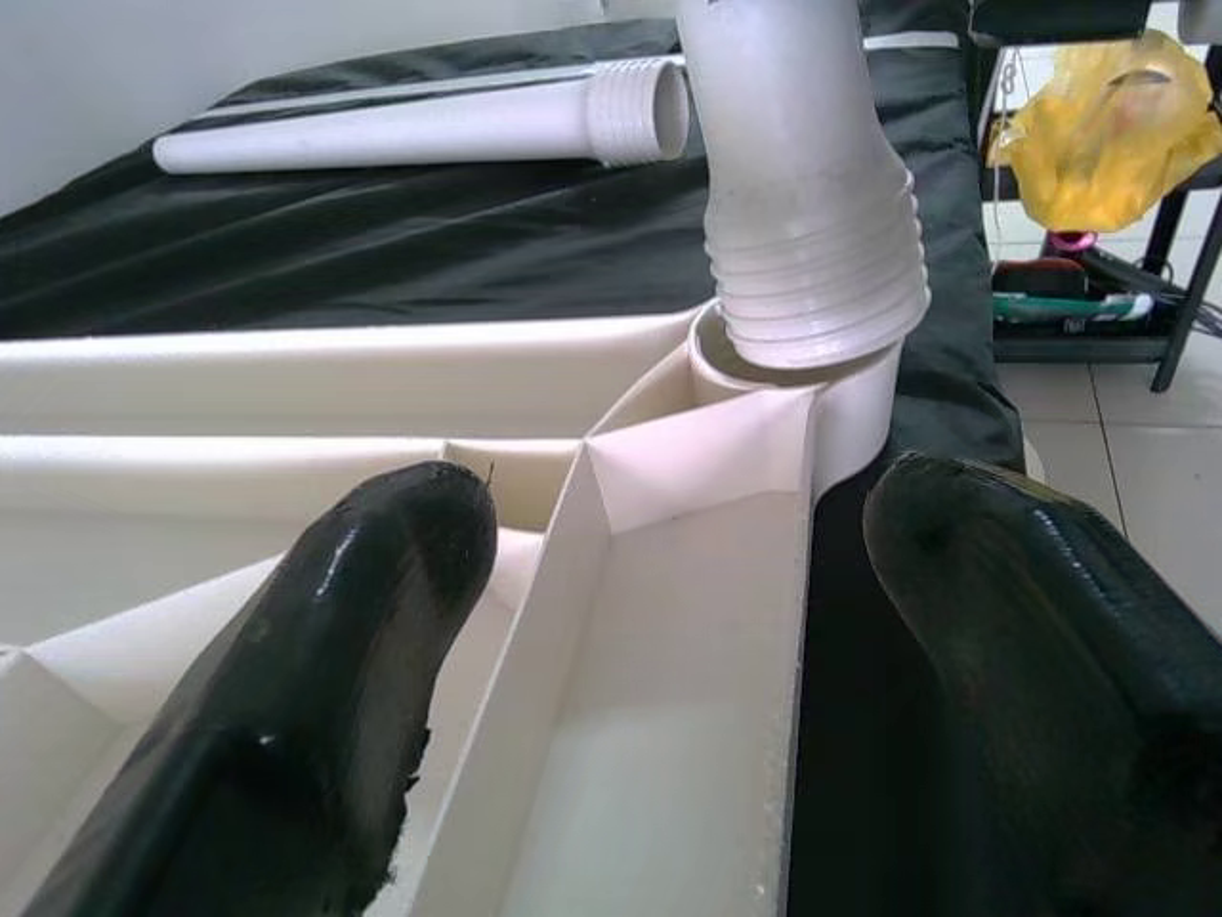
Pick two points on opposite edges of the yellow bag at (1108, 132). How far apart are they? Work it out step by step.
Actual size: about 19.9 cm
Endpoints: (1056, 65), (1160, 197)
Size in pixels = sqrt((1160 - 1056)^2 + (197 - 65)^2) = 168 px
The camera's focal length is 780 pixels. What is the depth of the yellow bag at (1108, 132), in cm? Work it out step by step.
Depth = focal length * actual size / size in pixels = 780 * 19.9 / 168 = 92.4 cm
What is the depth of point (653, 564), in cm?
20.4
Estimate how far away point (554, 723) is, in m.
0.174
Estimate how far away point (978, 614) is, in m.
0.079
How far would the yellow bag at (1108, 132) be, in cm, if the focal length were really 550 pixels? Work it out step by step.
Depth = focal length * actual size / size in pixels = 550 * 19.9 / 168 = 65.1 cm
